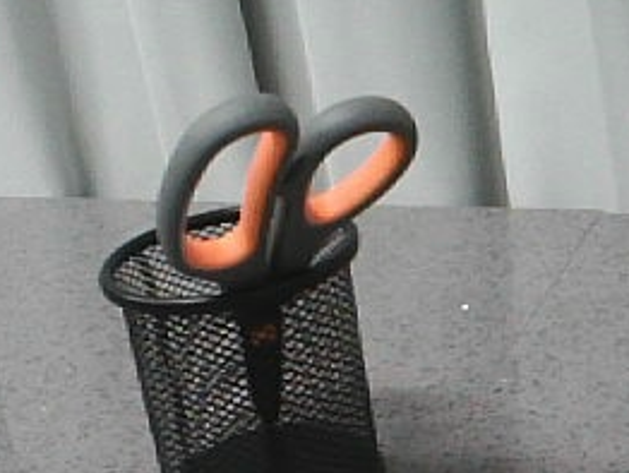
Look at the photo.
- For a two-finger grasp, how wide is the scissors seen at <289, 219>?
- 6.8 cm.
